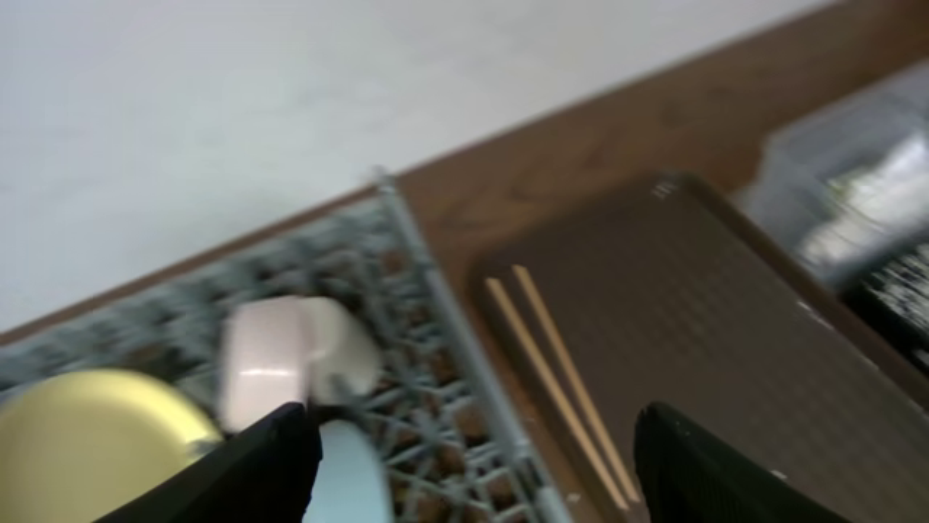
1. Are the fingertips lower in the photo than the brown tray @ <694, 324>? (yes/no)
Yes.
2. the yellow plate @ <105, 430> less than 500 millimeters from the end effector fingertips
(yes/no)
Yes.
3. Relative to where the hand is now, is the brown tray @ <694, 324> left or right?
Right.
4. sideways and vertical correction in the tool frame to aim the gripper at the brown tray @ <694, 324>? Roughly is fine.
Right by 22 centimeters, then down by 18 centimeters.
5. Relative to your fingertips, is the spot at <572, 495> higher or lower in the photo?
Lower.
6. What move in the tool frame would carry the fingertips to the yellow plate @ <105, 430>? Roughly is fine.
Left by 26 centimeters, then down by 18 centimeters, then forward by 17 centimeters.
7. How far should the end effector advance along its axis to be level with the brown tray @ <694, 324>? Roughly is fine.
About 31 centimeters.
